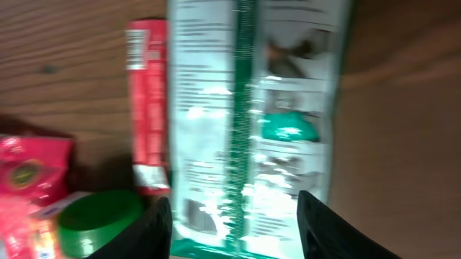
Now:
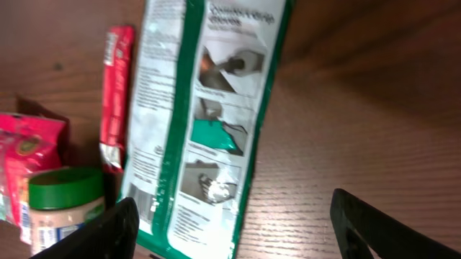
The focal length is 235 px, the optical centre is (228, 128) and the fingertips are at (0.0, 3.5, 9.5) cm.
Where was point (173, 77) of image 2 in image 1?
[230, 71]
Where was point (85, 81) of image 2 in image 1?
[96, 88]
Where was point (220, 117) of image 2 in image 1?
[295, 107]
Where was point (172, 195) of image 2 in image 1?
[246, 200]
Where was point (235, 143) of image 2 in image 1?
[316, 131]
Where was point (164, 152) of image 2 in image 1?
[227, 156]
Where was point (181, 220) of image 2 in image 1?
[263, 223]
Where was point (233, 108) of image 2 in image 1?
[308, 95]
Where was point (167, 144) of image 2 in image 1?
[230, 147]
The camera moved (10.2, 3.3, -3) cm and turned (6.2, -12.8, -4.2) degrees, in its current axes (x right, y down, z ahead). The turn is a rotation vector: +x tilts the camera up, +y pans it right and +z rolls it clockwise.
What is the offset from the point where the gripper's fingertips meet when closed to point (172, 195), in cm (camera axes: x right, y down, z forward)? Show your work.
In image 1: (246, 200)
Lens distortion: small
Without the rotation = (246, 200) rotated by (-6.2, 12.8, 4.2) degrees = (296, 236)
Disparity in x = 296 - 172 = 124 px
Pixels from centre = 296 - 228 = 68 px
Depth = (focal length · move right - pixels from centre · move ahead) / disparity = (235 · 10.2 - 68 · (-3)) / 124 = (2397 - (-204)) / 124 = 2601 / 124 = 21.0 cm
Right of the camera = (x - centre x) · depth / focal length = (172 - 228) · 21.0 / 235 = -5.0 cm
Down from the camera = (y - centre y) · depth / focal length = (195 - 128) · 21.0 / 235 = 6.0 cm
From the fingertips = (right, down, depth) - fingertips = (-5.0, 6.0, 21.0) - (0.0, 3.5, 9.5) = (-5.0, 2.5, 11.5) cm
Is that point where the fingertips would close? no
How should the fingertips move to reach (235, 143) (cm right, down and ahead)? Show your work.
In image 1: (316, 131)
Lens distortion: small
Without the rotation = (316, 131) rotated by (-6.2, 12.8, 4.2) degrees = (382, 168)
Disparity in x = 382 - 235 = 147 px
Pixels from centre = 382 - 228 = 154 px
Depth = (focal length · move right - pixels from centre · move ahead) / disparity = (235 · 10.2 - 154 · (-3)) / 147 = (2397 - (-462)) / 147 = 2859 / 147 = 19.4 cm
Right of the camera = (x - centre x) · depth / focal length = (235 - 228) · 19.4 / 235 = 0.6 cm
Down from the camera = (y - centre y) · depth / focal length = (143 - 128) · 19.4 / 235 = 1.2 cm
From the fingertips = (right, down, depth) - fingertips = (0.6, 1.2, 19.4) - (0.0, 3.5, 9.5) = (0.6, -2.3, 9.9) cm
Is that point where the fingertips would close? no
